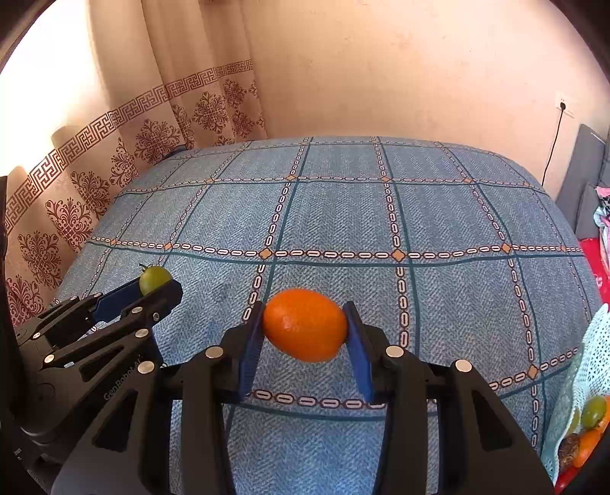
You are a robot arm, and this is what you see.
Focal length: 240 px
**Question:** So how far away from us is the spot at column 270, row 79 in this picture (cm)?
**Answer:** about 81.4 cm

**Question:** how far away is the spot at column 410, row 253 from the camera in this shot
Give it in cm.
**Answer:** about 20.4 cm

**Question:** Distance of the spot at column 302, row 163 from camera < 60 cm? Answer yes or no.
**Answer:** yes

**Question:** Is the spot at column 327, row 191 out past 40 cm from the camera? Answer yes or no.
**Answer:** no

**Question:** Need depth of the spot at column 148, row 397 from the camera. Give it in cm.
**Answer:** about 4.8 cm

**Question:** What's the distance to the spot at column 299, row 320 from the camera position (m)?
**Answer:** about 0.098 m

